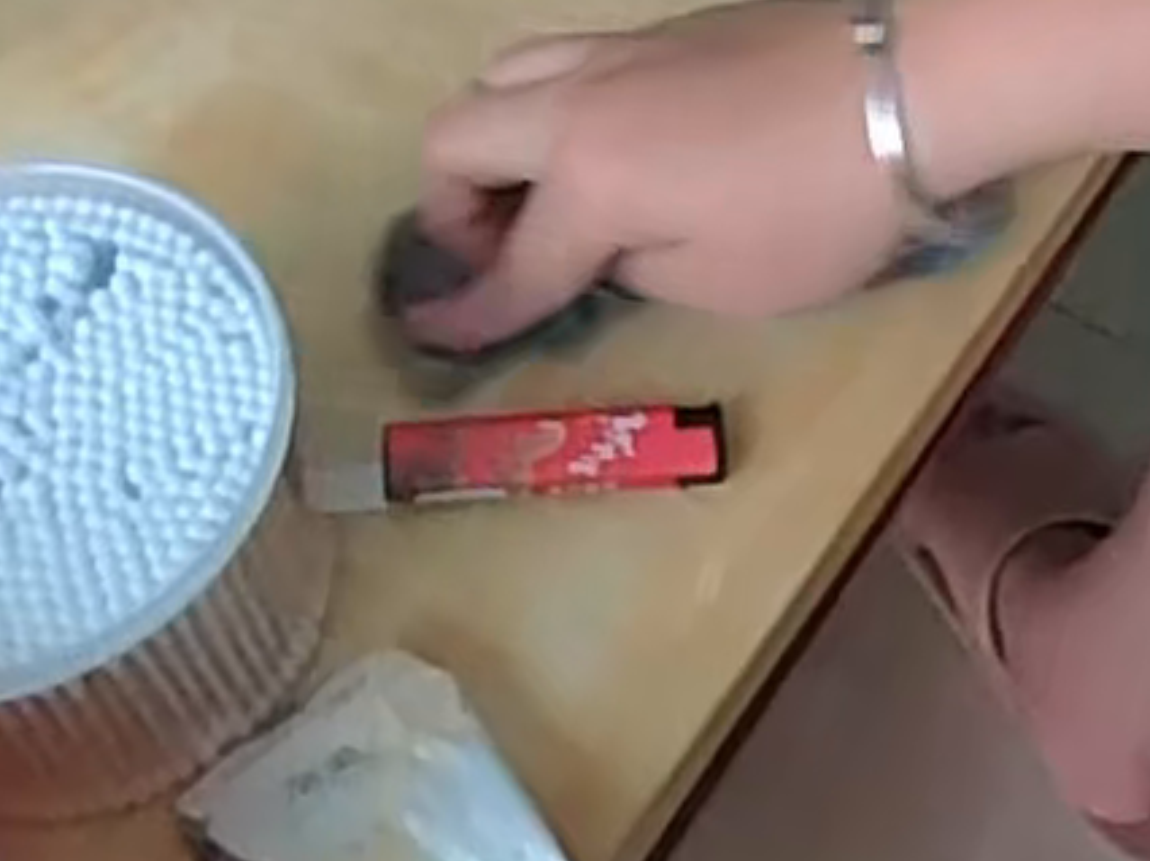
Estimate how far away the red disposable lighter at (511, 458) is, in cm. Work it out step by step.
Edge pixels: (296, 471), (729, 439)
Actual size ≈ 10.2 cm
Size in pixels = √((729 − 296)² + (471 − 439)²) = 434 px
Focal length ≈ 1960 px
Distance from the camera = focal length × actual size / size in pixels = 1960 × 10.2 / 434 = 46.1 cm
